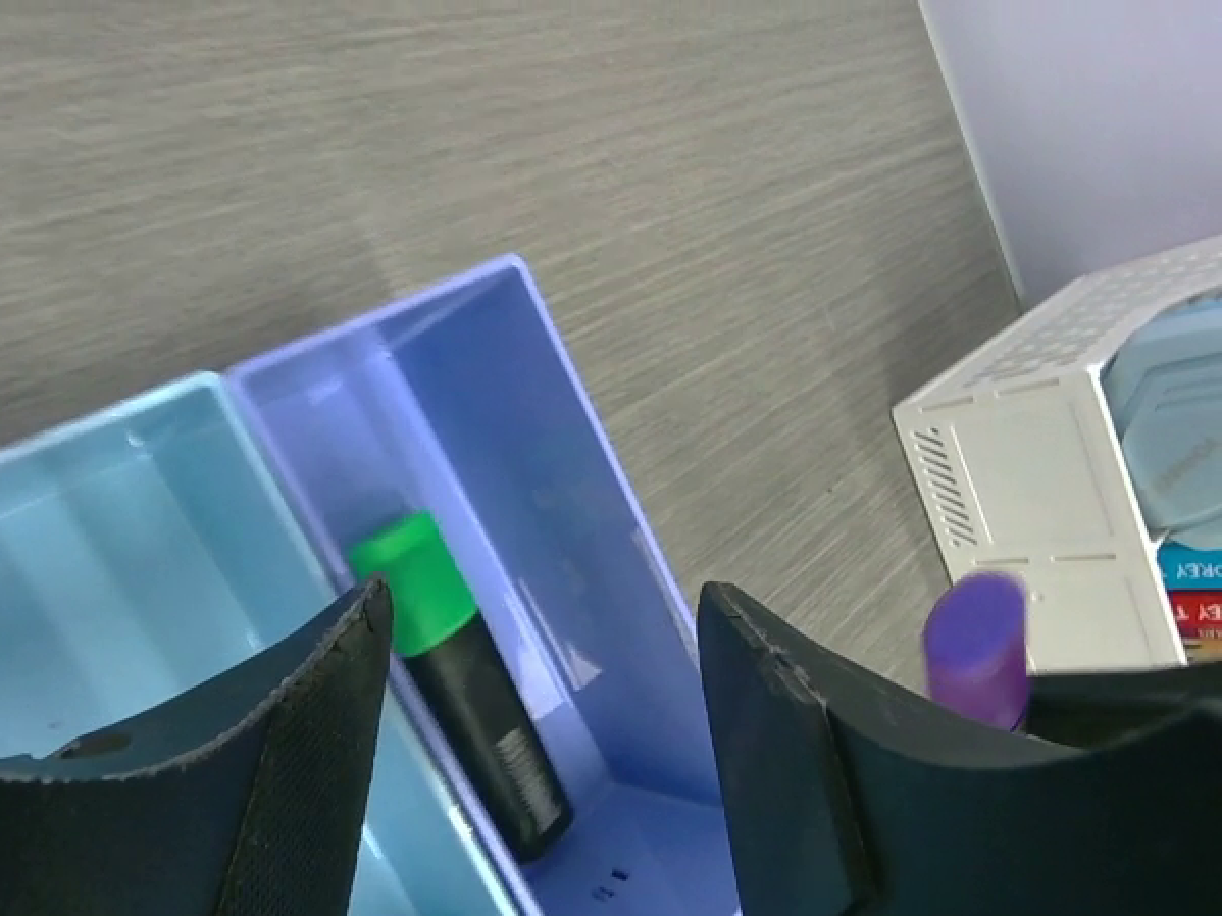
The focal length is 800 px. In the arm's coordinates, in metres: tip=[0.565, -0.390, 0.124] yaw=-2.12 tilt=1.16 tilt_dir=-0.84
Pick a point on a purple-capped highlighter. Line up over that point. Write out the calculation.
Purple-capped highlighter: pixel (974, 633)
Where the gripper would land: (370, 612)
Offset right in the picture ≈ 0.066 m
Offset up in the picture ≈ -0.008 m
Picture right, in the arm's axes = (cos(yaw), sin(yaw)) = (cos(-2.12), sin(-2.12)) = (-0.522, -0.853)
Picture up, in the arm's axes = (-sin(yaw), cos(yaw)) = (0.853, -0.522)
Move = offset right × picture right + offset up × picture up = 0.066 × (-0.522, -0.853) + (-0.008) × (0.853, -0.522) = (-0.041, -0.052) m
Target = tip + move = (0.565, -0.390) + (-0.041, -0.052) = (0.524, -0.442) m
Length of the move = √((-0.041)² + (-0.052)²) = 0.066 m
Lined up before the move (within 0.02 m)? 0.066 ≥ 0.02, so no
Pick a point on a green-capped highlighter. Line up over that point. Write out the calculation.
Green-capped highlighter: pixel (449, 651)
Where the gripper would land: (370, 612)
Offset right in the picture ≈ 0.016 m
Offset up in the picture ≈ -0.010 m
Picture right, in the arm's axes = (cos(yaw), sin(yaw)) = (cos(-2.12), sin(-2.12)) = (-0.522, -0.853)
Picture up, in the arm's axes = (-sin(yaw), cos(yaw)) = (0.853, -0.522)
Move = offset right × picture right + offset up × picture up = 0.016 × (-0.522, -0.853) + (-0.010) × (0.853, -0.522) = (-0.017, -0.008) m
Target = tip + move = (0.565, -0.390) + (-0.017, -0.008) = (0.548, -0.398) m
Length of the move = √((-0.017)² + (-0.008)²) = 0.019 m
Lined up before the move (within 0.02 m)? 0.019 < 0.02, so yes
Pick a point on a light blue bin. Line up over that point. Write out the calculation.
Light blue bin: pixel (117, 555)
Where the gripper would land: (370, 612)
Offset right in the picture ≈ -0.065 m
Offset up in the picture ≈ 0.012 m
Picture right, in the arm's axes = (cos(yaw), sin(yaw)) = (cos(-2.12), sin(-2.12)) = (-0.522, -0.853)
Picture up, in the arm's axes = (-sin(yaw), cos(yaw)) = (0.853, -0.522)
Move = offset right × picture right + offset up × picture up = -0.065 × (-0.522, -0.853) + 0.012 × (0.853, -0.522) = (0.044, 0.049) m
Target = tip + move = (0.565, -0.390) + (0.044, 0.049) = (0.609, -0.341) m
Length of the move = √(0.044² + 0.049²) = 0.066 m
Lined up before the move (within 0.02 m)? 0.066 ≥ 0.02, so no
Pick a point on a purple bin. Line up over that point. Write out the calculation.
Purple bin: pixel (443, 406)
Where the gripper would land: (370, 612)
Offset right in the picture ≈ 0.013 m
Offset up in the picture ≈ 0.058 m
Picture right, in the arm's axes = (cos(yaw), sin(yaw)) = (cos(-2.12), sin(-2.12)) = (-0.522, -0.853)
Picture up, in the arm's axes = (-sin(yaw), cos(yaw)) = (0.853, -0.522)
Move = offset right × picture right + offset up × picture up = 0.013 × (-0.522, -0.853) + 0.058 × (0.853, -0.522) = (0.043, -0.041) m
Target = tip + move = (0.565, -0.390) + (0.043, -0.041) = (0.608, -0.431) m
Length of the move = √(0.043² + (-0.041)²) = 0.059 m
Lined up before the move (within 0.02 m)? 0.059 ≥ 0.02, so no
